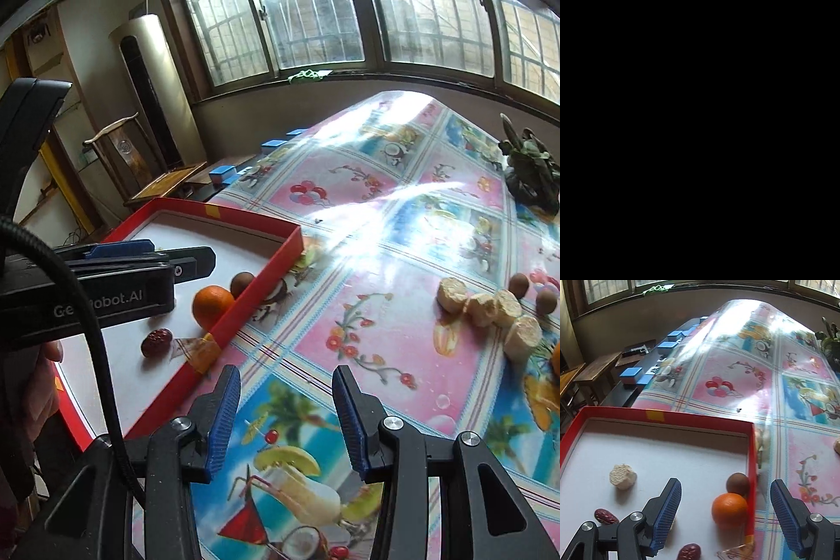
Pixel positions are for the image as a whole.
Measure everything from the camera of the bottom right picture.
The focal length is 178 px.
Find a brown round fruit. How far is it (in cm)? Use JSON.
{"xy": [738, 483], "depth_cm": 16.7}
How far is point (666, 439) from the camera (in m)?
0.217
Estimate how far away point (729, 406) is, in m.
0.270
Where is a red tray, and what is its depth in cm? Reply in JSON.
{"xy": [695, 420], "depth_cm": 21.4}
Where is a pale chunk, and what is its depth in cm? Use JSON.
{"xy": [622, 477], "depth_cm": 16.1}
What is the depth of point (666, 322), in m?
1.082
